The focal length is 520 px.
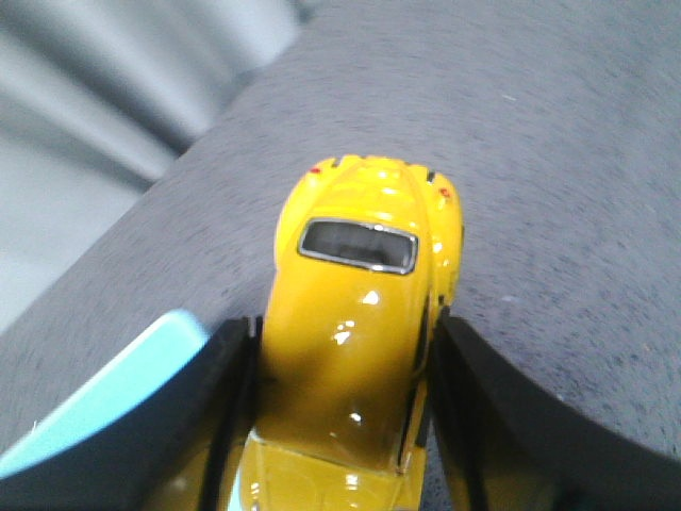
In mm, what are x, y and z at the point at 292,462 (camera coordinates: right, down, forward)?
(-11, 50, 114)

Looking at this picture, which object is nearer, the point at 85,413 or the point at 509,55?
the point at 85,413

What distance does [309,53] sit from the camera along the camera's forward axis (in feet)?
1.508

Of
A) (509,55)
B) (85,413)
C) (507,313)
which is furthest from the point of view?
(509,55)

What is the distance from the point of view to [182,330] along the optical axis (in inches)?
11.13

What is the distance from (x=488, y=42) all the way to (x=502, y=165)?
107mm

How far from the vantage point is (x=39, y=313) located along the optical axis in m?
0.450

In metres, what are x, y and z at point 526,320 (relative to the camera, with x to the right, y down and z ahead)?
(0.109, 0.053, 0.311)

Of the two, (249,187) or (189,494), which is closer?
(189,494)

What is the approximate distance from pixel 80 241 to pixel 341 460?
15.31 inches

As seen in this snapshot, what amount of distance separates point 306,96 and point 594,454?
1.333 feet

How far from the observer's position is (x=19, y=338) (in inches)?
17.57

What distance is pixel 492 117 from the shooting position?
0.372m

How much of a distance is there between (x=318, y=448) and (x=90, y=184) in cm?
37.5

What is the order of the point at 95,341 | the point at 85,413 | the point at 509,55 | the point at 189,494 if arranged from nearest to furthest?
the point at 189,494
the point at 85,413
the point at 509,55
the point at 95,341

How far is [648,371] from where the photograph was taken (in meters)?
0.280

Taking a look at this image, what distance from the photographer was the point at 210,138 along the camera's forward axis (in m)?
0.463

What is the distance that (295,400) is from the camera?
0.374 feet

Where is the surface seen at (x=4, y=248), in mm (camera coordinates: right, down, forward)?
(-253, 13, 396)

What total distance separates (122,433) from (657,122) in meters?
0.355

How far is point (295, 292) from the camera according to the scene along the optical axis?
11.5 centimetres

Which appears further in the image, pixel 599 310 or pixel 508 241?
pixel 508 241

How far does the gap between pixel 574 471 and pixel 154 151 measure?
17.50 inches
